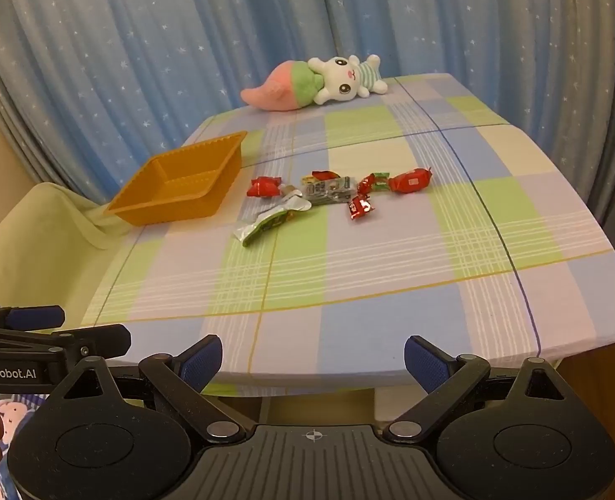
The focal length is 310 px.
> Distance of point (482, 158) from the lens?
44.7 centimeters
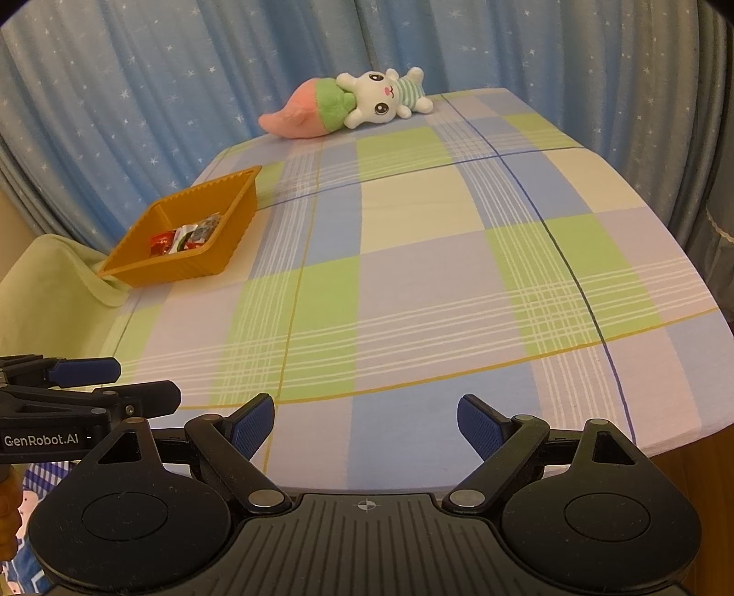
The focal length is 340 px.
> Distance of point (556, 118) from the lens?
83.0 centimeters
